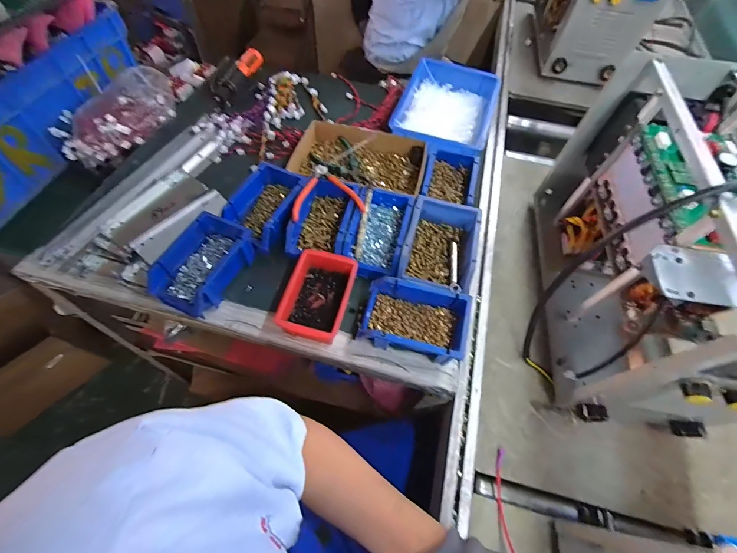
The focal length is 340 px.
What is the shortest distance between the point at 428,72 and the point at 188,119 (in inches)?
23.73

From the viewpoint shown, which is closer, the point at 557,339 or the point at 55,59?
the point at 557,339

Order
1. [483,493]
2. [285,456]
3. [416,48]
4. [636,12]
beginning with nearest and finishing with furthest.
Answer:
[285,456], [483,493], [636,12], [416,48]

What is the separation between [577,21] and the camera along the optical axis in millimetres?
859

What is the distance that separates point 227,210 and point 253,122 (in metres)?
0.33

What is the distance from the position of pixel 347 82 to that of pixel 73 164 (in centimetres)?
70.8

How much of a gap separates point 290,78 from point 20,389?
4.116 ft

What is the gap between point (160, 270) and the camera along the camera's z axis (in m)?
0.53

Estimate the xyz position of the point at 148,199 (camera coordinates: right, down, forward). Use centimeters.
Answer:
(-39.8, -14.0, 60.8)

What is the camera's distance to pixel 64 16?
72.2cm

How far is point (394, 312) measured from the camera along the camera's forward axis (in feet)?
1.83

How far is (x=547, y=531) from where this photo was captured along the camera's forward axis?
460mm

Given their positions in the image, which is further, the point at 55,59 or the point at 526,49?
the point at 526,49

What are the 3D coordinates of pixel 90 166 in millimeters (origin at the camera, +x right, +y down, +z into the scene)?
(-618, -245, 745)

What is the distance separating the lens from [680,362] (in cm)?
33.1

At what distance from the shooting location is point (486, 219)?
733mm

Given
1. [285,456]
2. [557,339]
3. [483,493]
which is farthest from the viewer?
[557,339]

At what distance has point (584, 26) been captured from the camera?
0.87 metres

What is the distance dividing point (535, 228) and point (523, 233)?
0.093ft

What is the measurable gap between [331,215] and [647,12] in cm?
94.1

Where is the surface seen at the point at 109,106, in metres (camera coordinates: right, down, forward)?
(-0.548, -0.360, 0.710)

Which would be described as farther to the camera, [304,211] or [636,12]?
[636,12]

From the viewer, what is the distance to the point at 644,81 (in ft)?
1.68
